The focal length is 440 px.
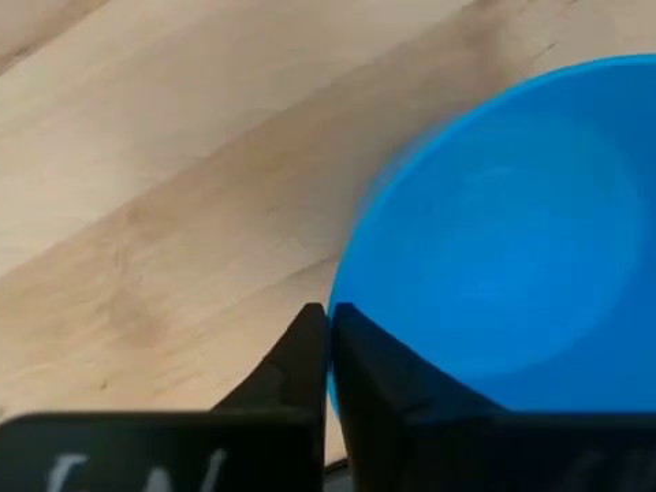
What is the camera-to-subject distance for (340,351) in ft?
0.293

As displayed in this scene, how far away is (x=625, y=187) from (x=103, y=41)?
156 mm

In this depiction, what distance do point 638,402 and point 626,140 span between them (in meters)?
0.079

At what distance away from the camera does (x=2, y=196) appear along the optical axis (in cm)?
12.2

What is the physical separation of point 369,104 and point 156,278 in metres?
0.084

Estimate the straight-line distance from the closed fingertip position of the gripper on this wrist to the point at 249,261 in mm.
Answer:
42

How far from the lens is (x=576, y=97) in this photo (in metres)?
0.122

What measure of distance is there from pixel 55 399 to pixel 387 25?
163 mm

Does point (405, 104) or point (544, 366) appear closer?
point (405, 104)

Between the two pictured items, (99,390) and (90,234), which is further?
(99,390)

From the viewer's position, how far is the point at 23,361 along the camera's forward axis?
0.142m

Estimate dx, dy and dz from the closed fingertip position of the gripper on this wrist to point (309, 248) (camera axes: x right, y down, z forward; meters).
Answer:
(-0.007, -0.019, 0.030)

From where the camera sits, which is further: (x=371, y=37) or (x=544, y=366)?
(x=544, y=366)

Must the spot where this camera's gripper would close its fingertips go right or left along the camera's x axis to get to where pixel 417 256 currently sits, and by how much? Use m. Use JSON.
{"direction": "right", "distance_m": 0.028}

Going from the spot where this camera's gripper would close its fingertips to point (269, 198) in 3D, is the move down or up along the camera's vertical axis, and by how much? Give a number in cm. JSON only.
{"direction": "up", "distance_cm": 3.4}

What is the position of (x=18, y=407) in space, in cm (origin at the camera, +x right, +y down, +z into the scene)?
(-11.2, 5.9, 14.9)

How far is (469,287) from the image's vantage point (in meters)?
0.153

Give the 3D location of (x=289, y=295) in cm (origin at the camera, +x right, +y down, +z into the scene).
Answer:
(-1.3, 1.6, 14.5)

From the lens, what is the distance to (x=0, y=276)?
0.130 m

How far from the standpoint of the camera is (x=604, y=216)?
14.7 cm

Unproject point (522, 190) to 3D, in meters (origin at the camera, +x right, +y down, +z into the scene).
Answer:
(0.059, -0.017, 0.141)

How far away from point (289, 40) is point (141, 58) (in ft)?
0.129

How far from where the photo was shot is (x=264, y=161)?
12.8 centimetres

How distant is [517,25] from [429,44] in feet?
0.077

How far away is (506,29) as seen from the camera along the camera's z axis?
122 mm
